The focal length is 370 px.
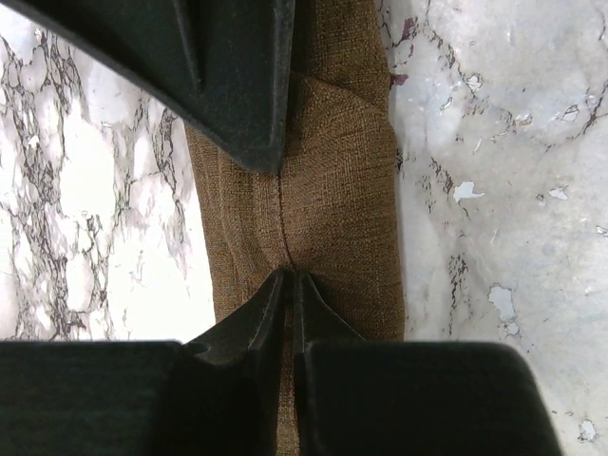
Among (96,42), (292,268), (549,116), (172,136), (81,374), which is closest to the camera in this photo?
(81,374)

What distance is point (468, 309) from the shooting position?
5.38 inches

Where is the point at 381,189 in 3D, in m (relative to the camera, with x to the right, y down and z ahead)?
(0.026, -0.015, 0.130)

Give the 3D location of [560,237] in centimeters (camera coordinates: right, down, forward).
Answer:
(8.3, 0.1, 12.0)

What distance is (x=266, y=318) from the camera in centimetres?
9.4

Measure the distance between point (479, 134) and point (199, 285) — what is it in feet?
0.453

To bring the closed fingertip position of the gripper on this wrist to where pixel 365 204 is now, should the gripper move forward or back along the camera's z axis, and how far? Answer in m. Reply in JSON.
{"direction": "back", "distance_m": 0.019}

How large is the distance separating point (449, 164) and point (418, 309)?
0.056 metres

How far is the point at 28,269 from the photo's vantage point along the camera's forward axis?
234 mm

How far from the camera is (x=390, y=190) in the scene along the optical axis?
0.132m

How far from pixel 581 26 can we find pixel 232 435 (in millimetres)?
138

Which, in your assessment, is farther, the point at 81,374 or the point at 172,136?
the point at 172,136

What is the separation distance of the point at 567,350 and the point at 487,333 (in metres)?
0.025

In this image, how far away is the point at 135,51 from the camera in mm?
88

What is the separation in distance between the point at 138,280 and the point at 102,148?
7.0 cm

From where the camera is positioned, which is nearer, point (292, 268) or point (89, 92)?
point (292, 268)

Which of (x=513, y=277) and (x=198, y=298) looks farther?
(x=198, y=298)

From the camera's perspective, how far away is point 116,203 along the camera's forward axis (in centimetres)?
19.2

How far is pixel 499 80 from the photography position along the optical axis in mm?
117

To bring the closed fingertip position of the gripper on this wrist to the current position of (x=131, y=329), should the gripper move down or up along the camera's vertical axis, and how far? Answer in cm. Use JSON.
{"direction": "down", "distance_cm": 3.6}

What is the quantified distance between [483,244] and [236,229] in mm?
93

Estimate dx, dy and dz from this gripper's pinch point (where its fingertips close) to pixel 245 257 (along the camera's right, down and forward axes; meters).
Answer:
(-0.018, -0.008, 0.004)

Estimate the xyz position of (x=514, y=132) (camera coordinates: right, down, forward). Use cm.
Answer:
(6.7, -3.2, 11.9)

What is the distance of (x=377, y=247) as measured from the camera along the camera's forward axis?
13.3 centimetres

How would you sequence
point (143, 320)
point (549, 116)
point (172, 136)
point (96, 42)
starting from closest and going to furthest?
point (96, 42) < point (549, 116) < point (172, 136) < point (143, 320)

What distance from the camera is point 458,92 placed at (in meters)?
0.122

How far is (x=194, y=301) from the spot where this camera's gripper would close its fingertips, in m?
0.064
